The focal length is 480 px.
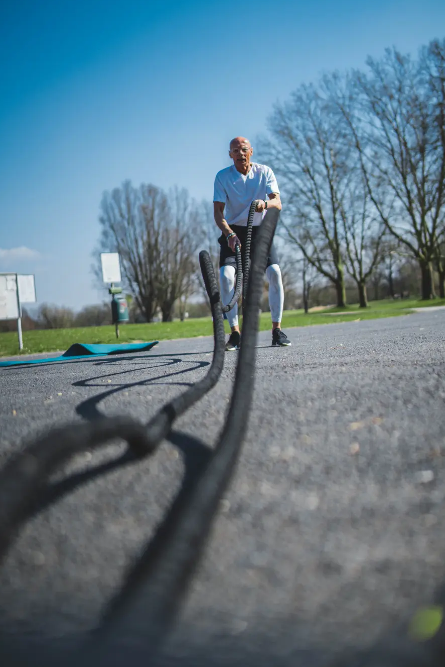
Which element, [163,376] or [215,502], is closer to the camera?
[215,502]

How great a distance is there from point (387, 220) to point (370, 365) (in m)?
27.6

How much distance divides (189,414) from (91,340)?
40.5 feet

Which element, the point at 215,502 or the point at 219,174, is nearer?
the point at 215,502

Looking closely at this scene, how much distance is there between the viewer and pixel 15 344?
1481cm

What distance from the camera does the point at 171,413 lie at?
68.4 inches

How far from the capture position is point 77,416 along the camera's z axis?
84.0 inches

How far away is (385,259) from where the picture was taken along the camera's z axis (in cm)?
3244

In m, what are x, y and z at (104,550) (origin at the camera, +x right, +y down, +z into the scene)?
(-0.27, 0.50, 1.12)

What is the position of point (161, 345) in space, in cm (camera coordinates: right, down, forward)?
(-118, 23, 927)

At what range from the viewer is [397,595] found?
895 mm

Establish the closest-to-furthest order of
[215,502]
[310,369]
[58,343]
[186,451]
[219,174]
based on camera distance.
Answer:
[215,502] < [186,451] < [310,369] < [219,174] < [58,343]

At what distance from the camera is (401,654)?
0.72 m

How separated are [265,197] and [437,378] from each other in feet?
11.2

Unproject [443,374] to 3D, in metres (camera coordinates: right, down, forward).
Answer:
(1.06, 0.20, 2.33)

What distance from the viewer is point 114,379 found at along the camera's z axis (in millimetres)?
3362

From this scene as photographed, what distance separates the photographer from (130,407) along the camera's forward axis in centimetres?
222

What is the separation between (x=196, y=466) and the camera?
1475 millimetres

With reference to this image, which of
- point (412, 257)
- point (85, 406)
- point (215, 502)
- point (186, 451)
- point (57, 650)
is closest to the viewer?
point (57, 650)

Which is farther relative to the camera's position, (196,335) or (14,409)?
(196,335)

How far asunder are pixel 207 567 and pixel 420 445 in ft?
2.71

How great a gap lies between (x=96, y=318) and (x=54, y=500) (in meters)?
58.8

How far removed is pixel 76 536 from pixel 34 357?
8217 mm
